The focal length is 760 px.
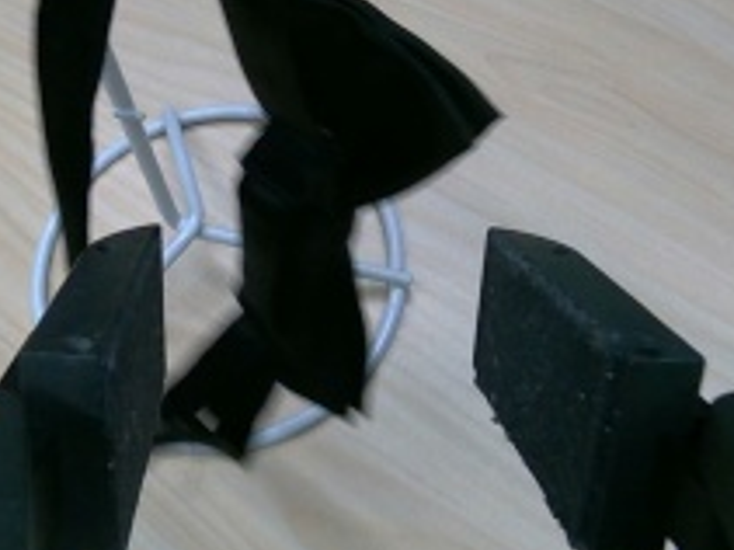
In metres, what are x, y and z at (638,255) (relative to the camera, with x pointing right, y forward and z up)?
(0.092, 0.278, 0.007)

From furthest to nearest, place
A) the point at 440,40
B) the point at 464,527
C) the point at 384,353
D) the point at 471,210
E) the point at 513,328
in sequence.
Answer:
the point at 440,40 → the point at 471,210 → the point at 384,353 → the point at 464,527 → the point at 513,328

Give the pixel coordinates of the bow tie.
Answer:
(339, 137)

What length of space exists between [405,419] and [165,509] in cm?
8.2

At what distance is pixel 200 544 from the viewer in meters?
0.234

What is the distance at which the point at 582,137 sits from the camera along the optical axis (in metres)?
0.298

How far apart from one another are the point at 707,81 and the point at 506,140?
0.081m

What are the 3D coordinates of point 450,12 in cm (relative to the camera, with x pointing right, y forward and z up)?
(3.4, 32.4, 11.2)

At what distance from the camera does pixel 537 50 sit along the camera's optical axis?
1.035 ft

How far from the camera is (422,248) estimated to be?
278 mm

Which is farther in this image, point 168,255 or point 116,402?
point 168,255

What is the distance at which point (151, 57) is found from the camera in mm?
315

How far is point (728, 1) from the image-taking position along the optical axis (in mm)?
325

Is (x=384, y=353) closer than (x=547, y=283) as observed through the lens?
No

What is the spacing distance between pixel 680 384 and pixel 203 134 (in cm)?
25.1

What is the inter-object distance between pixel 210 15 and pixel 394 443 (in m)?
0.200

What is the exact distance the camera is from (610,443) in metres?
0.079

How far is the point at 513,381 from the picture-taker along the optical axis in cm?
9.8
